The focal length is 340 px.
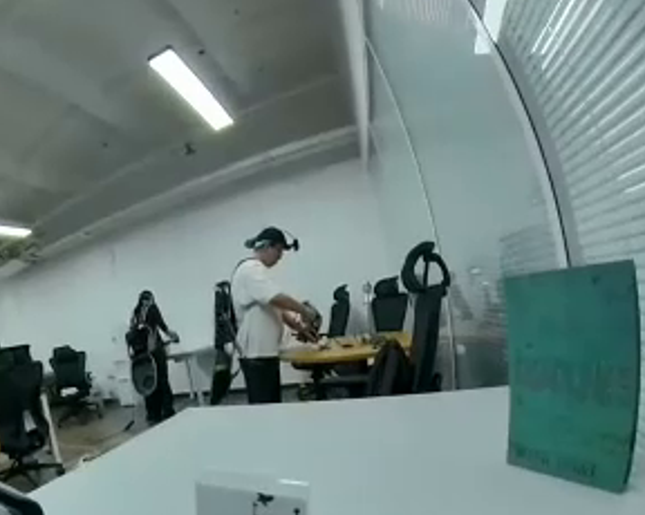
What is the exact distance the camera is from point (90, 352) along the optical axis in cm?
440.4

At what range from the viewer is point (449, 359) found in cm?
202.9

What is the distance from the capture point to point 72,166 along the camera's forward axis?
4.019 m

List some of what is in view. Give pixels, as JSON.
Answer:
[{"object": "green board", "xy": [574, 370]}]

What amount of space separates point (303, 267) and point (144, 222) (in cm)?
241.7

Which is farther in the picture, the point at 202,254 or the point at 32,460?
the point at 202,254

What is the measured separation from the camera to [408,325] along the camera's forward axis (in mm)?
3270

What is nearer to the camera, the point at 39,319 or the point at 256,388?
the point at 256,388

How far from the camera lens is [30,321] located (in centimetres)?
460.2

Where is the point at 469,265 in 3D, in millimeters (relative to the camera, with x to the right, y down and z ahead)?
(598, 11, 1510)

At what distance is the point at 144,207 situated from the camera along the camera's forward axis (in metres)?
4.305

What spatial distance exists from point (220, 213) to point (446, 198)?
11.383ft

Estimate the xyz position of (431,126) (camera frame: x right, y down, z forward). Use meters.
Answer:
(0.469, -0.546, 1.563)

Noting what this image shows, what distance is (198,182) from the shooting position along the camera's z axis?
4.135 m

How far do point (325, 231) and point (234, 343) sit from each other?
2.398 meters

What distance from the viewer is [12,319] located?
4654mm

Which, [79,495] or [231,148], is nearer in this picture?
[79,495]

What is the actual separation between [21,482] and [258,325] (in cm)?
225.3
